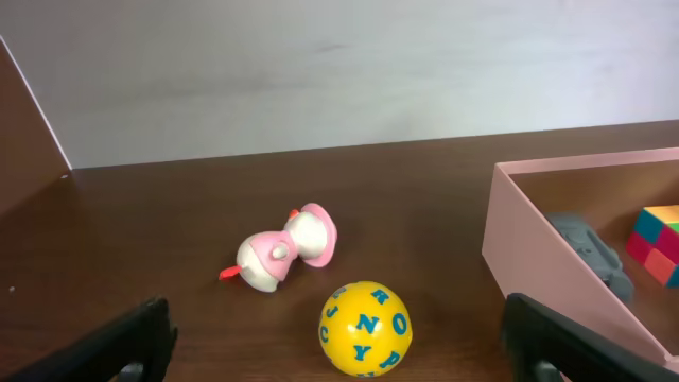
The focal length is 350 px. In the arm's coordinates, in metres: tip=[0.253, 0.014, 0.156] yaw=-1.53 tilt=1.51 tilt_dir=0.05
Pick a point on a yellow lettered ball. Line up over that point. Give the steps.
Yellow lettered ball: pixel (365, 328)
Spot straight below the gripper: below the image
Offset right in the image ≈ 0.006 m
Offset up in the image ≈ 0.086 m
Image right, in the arm's axes = (cos(yaw), sin(yaw)) = (cos(-1.53), sin(-1.53)) = (0.041, -0.999)
Image up, in the arm's axes = (-sin(yaw), cos(yaw)) = (0.999, 0.041)
Move = offset right · image right + offset up · image up = 0.006 · (0.041, -0.999) + 0.086 · (0.999, 0.041) = (0.086, -0.002) m
Goal = tip + move = (0.253, 0.014) + (0.086, -0.002) = (0.339, 0.012) m
Length of the move = √(0.086² + (-0.002)²) = 0.086 m
Already lined up (within 0.02 m)? 0.086 ≥ 0.02, so no
